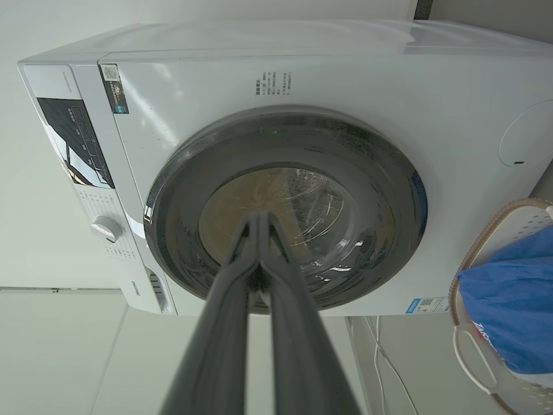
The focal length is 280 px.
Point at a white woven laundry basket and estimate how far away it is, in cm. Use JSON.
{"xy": [522, 398], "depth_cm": 40.6}
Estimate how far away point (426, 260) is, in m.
0.593
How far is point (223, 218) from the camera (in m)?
0.543
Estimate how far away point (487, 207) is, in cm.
50.7
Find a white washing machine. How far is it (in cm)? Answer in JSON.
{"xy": [374, 128], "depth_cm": 40.4}
